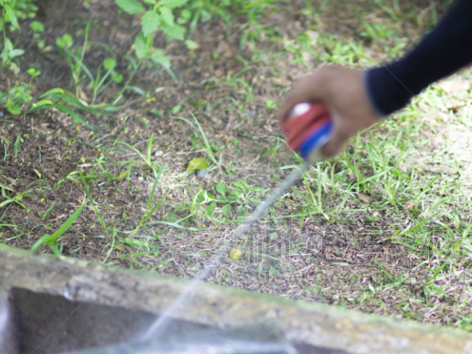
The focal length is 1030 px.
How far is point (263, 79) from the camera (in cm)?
215.9
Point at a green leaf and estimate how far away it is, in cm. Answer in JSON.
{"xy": [59, 230], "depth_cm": 160.5}
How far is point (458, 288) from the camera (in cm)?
162.3
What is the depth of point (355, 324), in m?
1.235
